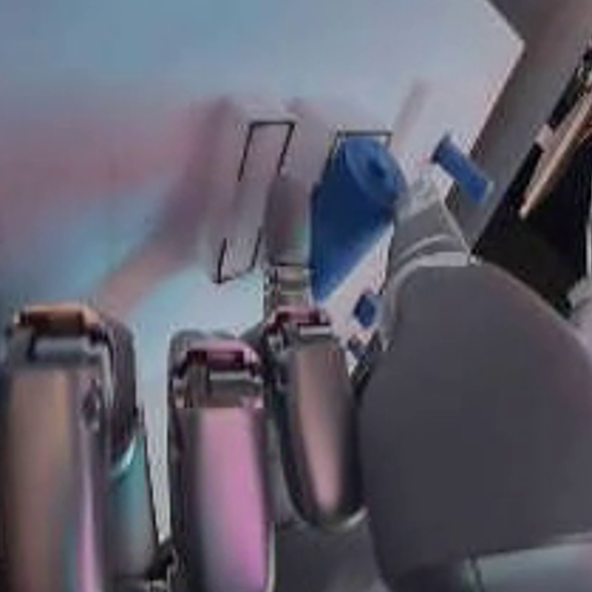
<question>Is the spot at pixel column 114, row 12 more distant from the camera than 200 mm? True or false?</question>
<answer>false</answer>
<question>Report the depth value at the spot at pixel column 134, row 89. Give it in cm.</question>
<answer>8.6 cm</answer>
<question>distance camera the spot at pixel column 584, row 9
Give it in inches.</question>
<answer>13.1 in</answer>
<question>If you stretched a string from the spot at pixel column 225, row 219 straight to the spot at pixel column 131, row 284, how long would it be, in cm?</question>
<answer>3.6 cm</answer>
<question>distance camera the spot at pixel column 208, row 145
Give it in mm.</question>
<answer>114 mm</answer>
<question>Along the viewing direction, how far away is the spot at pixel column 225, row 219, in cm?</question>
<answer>13.2 cm</answer>
